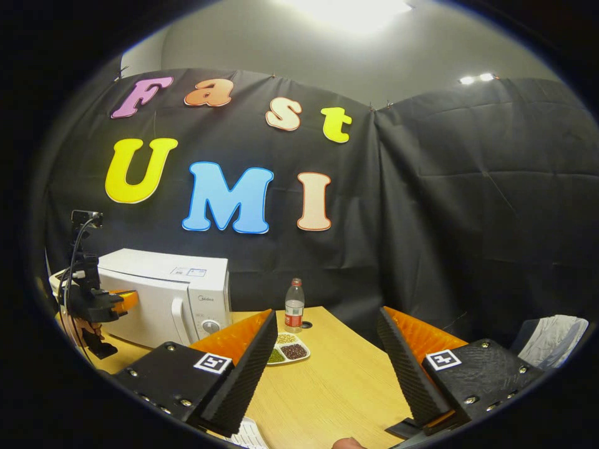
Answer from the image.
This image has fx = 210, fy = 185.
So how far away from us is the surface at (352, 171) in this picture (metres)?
0.934 m

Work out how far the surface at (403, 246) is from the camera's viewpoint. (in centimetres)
80.3 cm

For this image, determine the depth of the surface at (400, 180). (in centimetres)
87.0 cm

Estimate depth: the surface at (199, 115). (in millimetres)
667 mm

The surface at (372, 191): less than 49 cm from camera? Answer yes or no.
no

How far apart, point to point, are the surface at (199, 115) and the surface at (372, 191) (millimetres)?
914 mm

